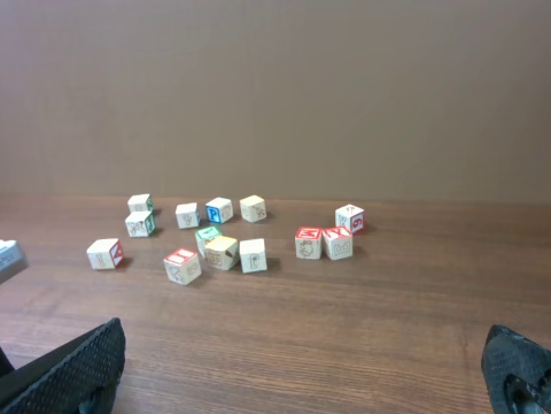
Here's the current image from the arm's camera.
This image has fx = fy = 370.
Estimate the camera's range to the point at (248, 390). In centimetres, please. 30.7
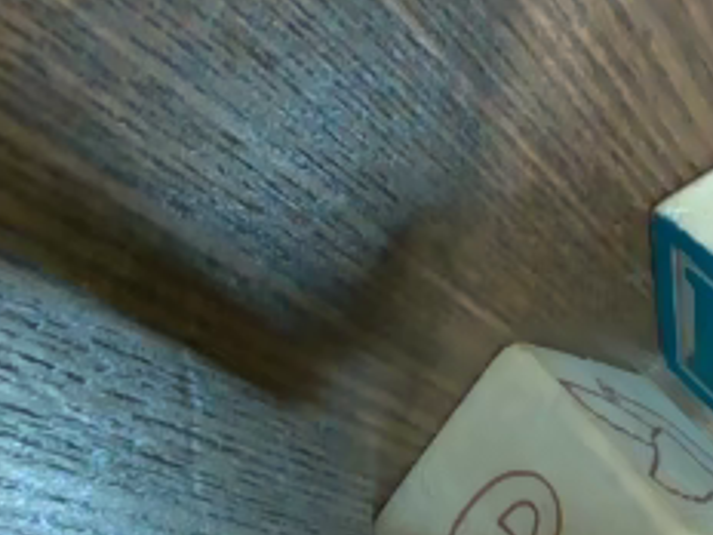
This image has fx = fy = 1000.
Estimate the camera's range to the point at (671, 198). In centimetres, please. 10.4
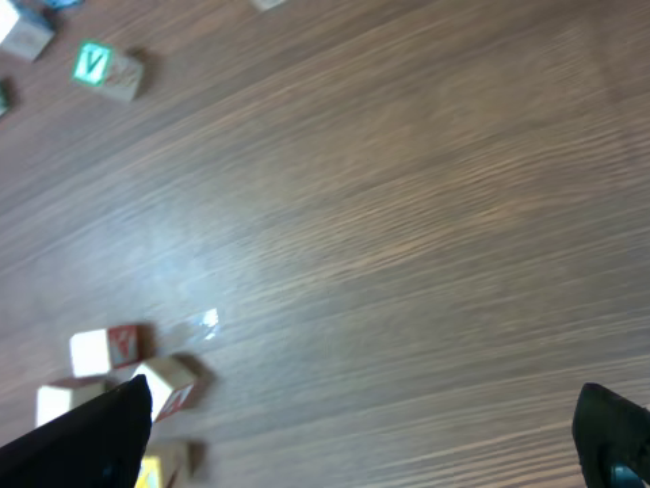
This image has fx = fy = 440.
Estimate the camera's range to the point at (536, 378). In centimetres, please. 24.6
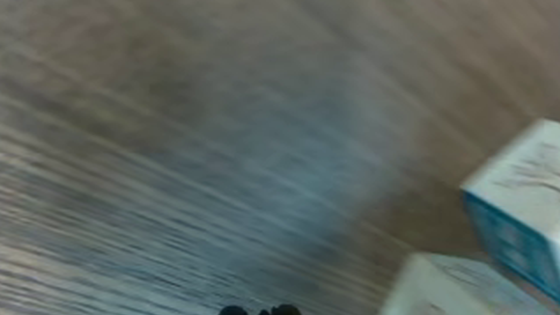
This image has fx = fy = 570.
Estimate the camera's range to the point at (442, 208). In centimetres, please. 15.0
